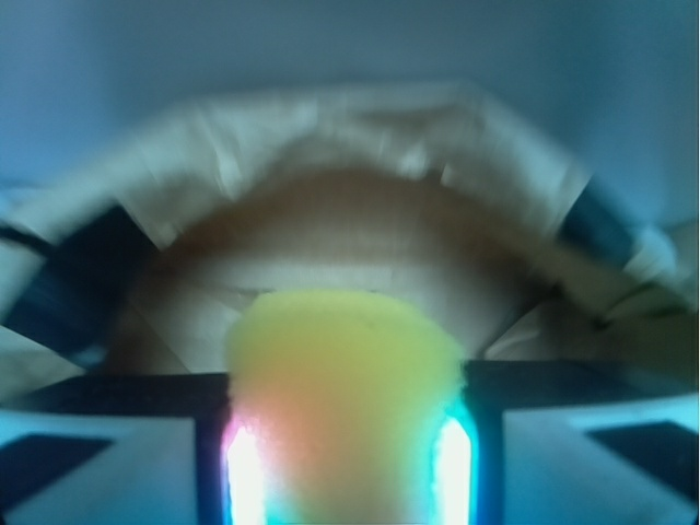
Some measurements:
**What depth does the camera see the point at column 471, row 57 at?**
~7.4 inches

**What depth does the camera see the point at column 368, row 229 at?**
~7.3 inches

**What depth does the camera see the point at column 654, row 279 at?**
~3.3 inches

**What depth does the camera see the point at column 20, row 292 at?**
~3.1 inches

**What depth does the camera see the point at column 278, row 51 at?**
~7.2 inches

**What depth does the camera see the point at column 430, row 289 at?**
~7.6 inches

